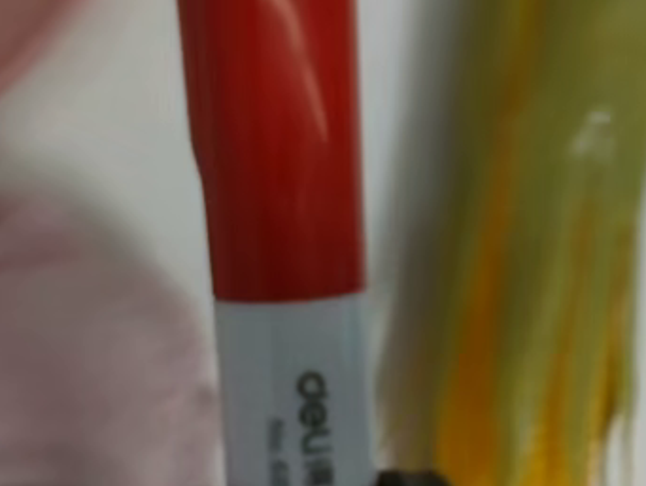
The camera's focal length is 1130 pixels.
- camera-to-surface at <522, 297> distance: 0.248 m
- the surface at <418, 333> to the surface at <308, 57> depth separation: 0.168 m
- farther of the surface at <337, 86> and the surface at <44, 93>: the surface at <44, 93>
- the surface at <36, 42> distance from lens: 0.260 m
- distance between the surface at <308, 57> and the surface at <522, 297>: 0.154 m
- the surface at <44, 89> camera depth: 0.262 m
